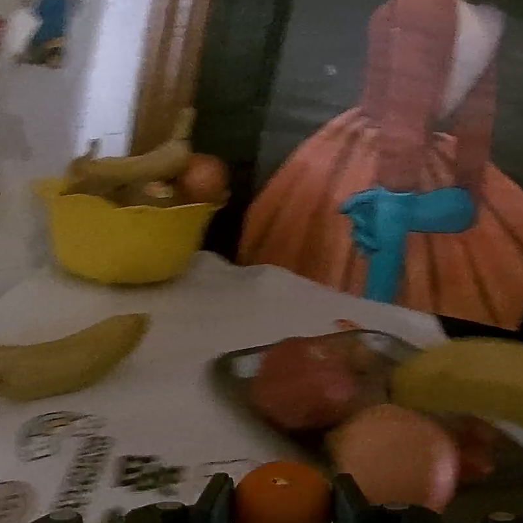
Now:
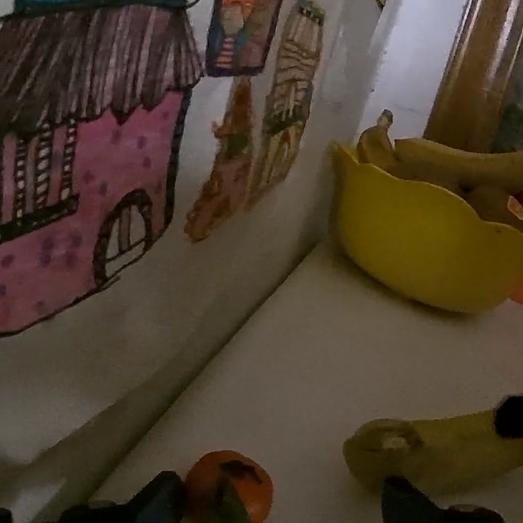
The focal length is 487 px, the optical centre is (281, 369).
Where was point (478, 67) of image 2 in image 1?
[158, 82]
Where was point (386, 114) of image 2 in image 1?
[91, 143]
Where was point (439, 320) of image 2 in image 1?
[128, 292]
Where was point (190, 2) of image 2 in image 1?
out of view
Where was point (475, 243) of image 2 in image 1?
[124, 226]
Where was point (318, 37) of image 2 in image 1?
out of view
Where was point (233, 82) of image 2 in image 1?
out of view
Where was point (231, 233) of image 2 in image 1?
out of view
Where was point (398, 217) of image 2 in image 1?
[72, 223]
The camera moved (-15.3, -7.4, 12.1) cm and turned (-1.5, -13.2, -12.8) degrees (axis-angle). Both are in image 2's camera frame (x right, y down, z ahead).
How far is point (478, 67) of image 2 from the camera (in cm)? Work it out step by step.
In image 1: (158, 82)
Lens distortion: too large to triangulate
Depth ≈ 40.8 cm
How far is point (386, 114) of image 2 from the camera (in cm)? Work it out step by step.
In image 1: (91, 143)
Lens distortion: too large to triangulate
Depth ≈ 46.1 cm
